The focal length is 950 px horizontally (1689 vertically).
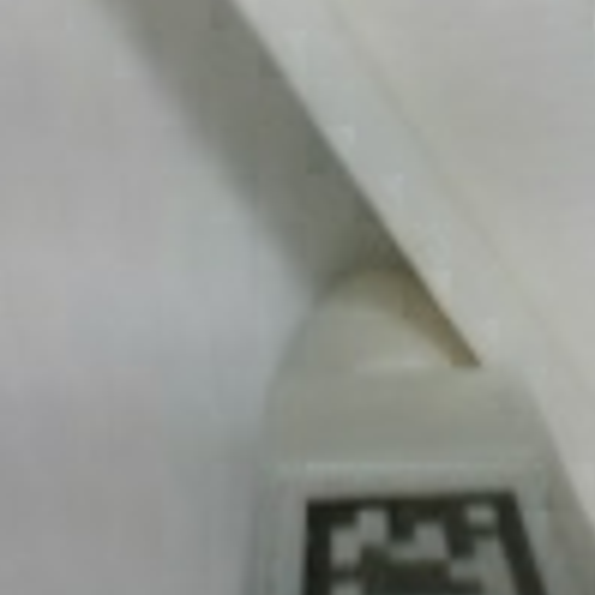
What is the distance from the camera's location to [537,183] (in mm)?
112

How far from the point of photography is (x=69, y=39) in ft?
0.455

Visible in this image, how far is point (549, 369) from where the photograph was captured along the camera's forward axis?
11.5 cm

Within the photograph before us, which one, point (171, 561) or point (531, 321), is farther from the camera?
point (171, 561)

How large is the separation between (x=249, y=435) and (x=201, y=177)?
0.023 m

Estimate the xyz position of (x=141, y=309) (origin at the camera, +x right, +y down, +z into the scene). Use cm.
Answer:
(-2.3, 0.1, 14.4)

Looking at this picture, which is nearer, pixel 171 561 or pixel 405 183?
pixel 405 183

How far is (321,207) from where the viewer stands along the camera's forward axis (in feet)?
0.459

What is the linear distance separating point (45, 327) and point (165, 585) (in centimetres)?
2.9

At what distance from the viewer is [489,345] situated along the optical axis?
0.377ft

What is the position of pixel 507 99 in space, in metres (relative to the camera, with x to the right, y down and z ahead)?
(0.025, -0.013, 0.111)

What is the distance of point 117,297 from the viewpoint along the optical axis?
14.4cm

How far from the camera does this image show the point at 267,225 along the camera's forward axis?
0.462ft

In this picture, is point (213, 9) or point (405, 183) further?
point (213, 9)

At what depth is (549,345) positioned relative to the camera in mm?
115

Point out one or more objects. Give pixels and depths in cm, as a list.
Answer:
- leg (381, 321): 13.3 cm

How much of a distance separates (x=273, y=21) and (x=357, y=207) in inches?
1.28
